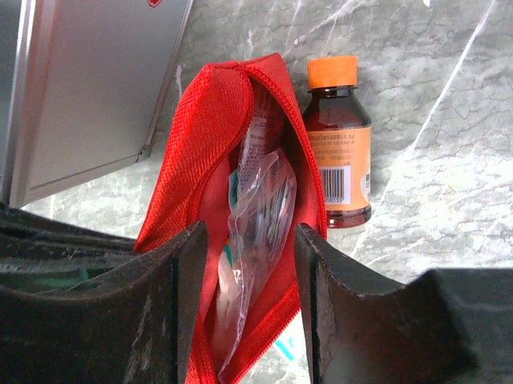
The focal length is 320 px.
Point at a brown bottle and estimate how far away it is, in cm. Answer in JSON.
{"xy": [337, 122], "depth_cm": 17.6}
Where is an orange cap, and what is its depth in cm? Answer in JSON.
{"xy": [335, 71], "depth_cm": 17.5}
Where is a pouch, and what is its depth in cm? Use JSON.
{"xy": [212, 119], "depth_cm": 10.9}
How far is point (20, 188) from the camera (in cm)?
13.9
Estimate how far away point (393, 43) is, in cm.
19.4
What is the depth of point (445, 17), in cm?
18.5
